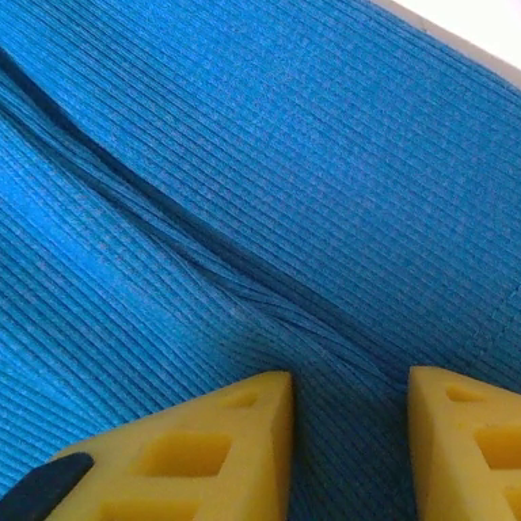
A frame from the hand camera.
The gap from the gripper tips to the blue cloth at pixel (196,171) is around 5 cm.
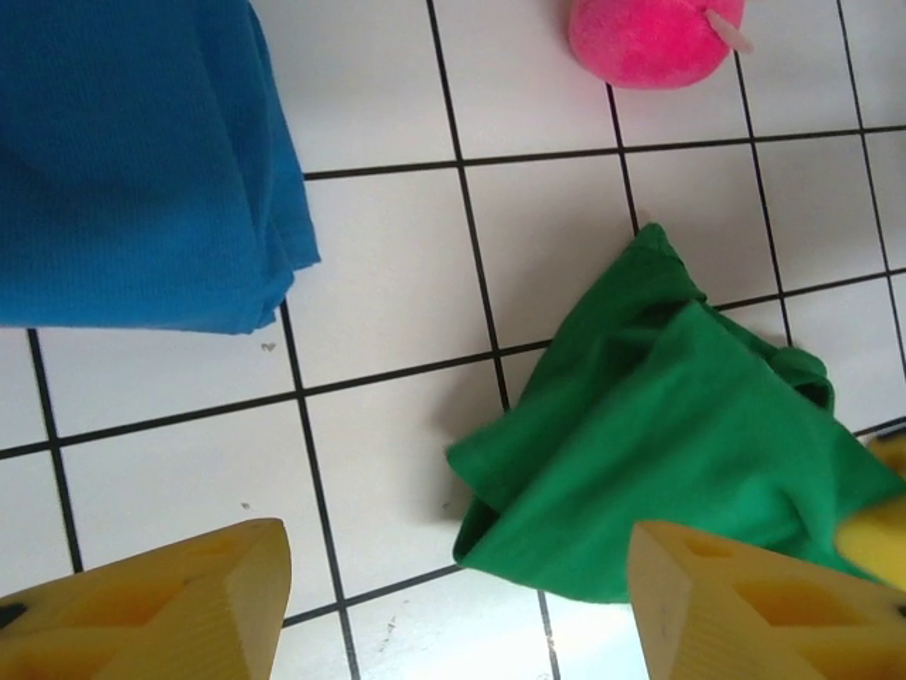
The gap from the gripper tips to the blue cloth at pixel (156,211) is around 16 cm.
